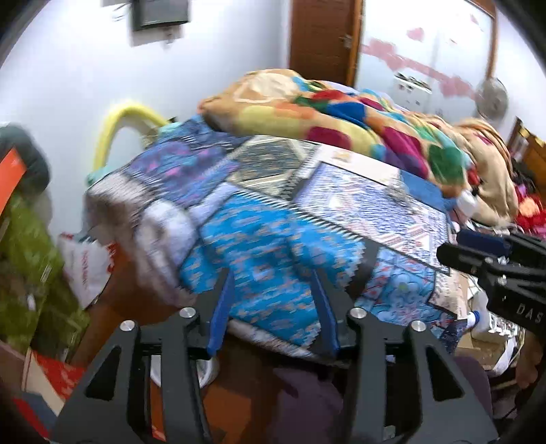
Q1. Under 600mm from the camera, pixel (405, 309)? Yes or no?
A1. Yes

Q2. Between pixel (446, 228) and pixel (124, 173), which is nearer the lens?
A2. Pixel (446, 228)

Q3. Please report the distance between the lens and pixel (419, 96). (Unit: millimetres)
A3. Approx. 1215mm

Q4. Could you figure out which of pixel (191, 166) and pixel (331, 221) is farther away?
A4. Pixel (191, 166)

